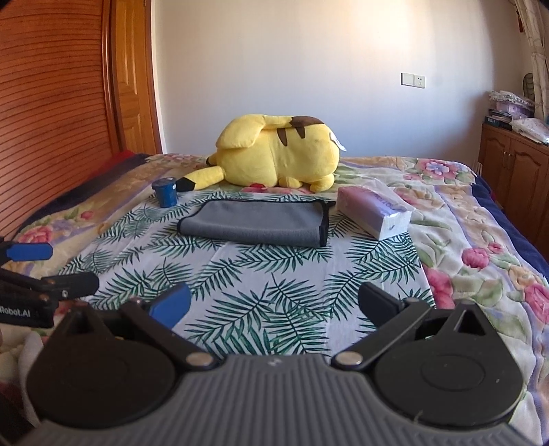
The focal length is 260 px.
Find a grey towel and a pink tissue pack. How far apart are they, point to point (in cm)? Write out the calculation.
Grey towel: at (252, 222), depth ≈ 52.9 cm
Pink tissue pack: at (370, 205), depth ≈ 47.5 cm
Offset in the image plane ≈ 23.7 cm
Depth offset = 52.9 - 47.5 = 5.4 cm
Distance = √(offset in the image plane² + depth offset²) = √(23.7² + 5.4²) = 24.3 cm
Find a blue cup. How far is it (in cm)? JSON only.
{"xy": [164, 186], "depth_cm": 60.1}
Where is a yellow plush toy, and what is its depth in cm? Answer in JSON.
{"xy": [260, 149], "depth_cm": 73.4}
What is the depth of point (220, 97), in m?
1.68
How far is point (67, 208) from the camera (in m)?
0.59
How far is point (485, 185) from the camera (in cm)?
74.6
